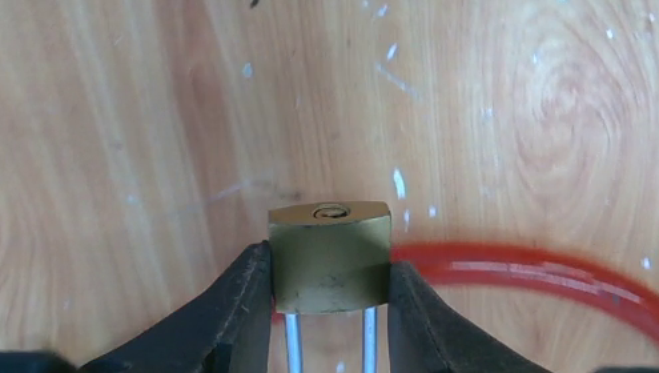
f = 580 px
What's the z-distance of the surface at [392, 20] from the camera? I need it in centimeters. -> 15.2 centimeters.
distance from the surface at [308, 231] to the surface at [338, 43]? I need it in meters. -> 0.053 meters.
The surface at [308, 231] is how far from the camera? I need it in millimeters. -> 137 millimeters.
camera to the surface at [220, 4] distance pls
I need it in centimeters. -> 15.5 centimeters.
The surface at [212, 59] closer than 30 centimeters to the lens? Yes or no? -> Yes.
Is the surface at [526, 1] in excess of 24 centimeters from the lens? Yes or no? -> No.
